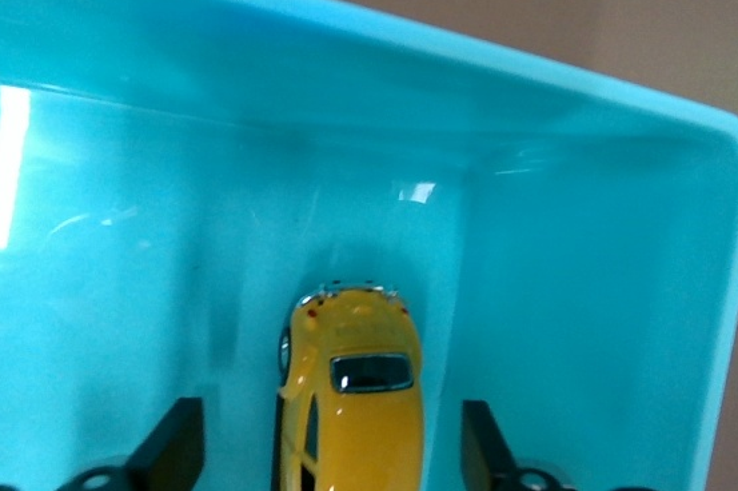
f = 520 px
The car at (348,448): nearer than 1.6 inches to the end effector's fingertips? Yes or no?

yes

